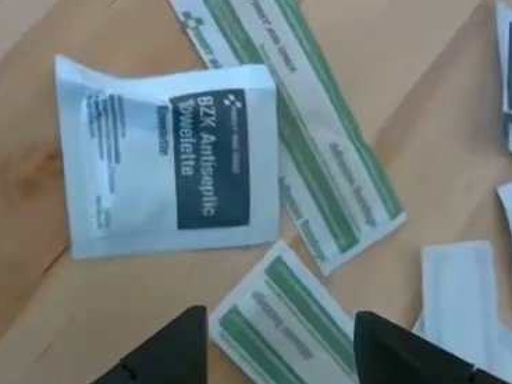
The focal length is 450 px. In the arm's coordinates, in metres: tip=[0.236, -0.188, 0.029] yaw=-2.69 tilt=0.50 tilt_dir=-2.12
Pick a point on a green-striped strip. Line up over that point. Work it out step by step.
Green-striped strip: pixel (292, 330)
Going straight down, the gripper lands at: (249, 310)
Error right in the picture ≈ 0.013 m
Error up in the picture ≈ -0.007 m
Picture right, in the arm's axes = (cos(yaw), sin(yaw)) = (cos(-2.69), sin(-2.69)) = (-0.900, -0.436)
Picture up, in the arm's axes = (-sin(yaw), cos(yaw)) = (0.436, -0.900)
Move = error right × picture right + error up × picture up = 0.013 × (-0.900, -0.436) + (-0.007) × (0.436, -0.900) = (-0.015, 0.001) m
Goal = tip + move = (0.236, -0.188) + (-0.015, 0.001) = (0.221, -0.187) m
Length of the move = √((-0.015)² + 0.001²) = 0.015 m
Lined up already (within 0.02 m)? 0.015 < 0.02, so yes
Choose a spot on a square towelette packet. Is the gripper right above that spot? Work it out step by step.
Square towelette packet: pixel (167, 155)
Going straight down, the gripper lands at: (249, 310)
Error right in the picture ≈ -0.024 m
Error up in the picture ≈ 0.043 m
Picture right, in the arm's axes = (cos(yaw), sin(yaw)) = (cos(-2.69), sin(-2.69)) = (-0.900, -0.436)
Picture up, in the arm's axes = (-sin(yaw), cos(yaw)) = (0.436, -0.900)
Move = error right × picture right + error up × picture up = -0.024 × (-0.900, -0.436) + 0.043 × (0.436, -0.900) = (0.040, -0.028) m
Goal = tip + move = (0.236, -0.188) + (0.040, -0.028) = (0.276, -0.216) m
Length of the move = √(0.040² + (-0.028)²) = 0.049 m
Lined up (within 0.02 m)? 0.049 ≥ 0.02, so no
